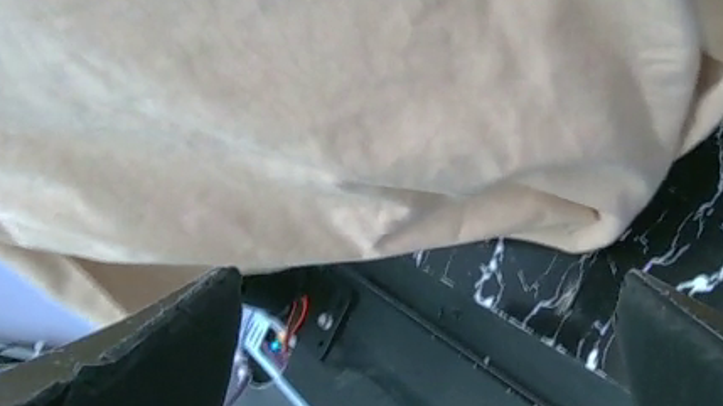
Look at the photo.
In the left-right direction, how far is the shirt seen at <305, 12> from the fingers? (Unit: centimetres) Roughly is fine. 4 left
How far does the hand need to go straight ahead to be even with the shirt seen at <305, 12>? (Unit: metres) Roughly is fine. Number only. 0.09
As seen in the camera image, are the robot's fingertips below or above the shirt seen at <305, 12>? below
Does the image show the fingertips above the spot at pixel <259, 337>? yes
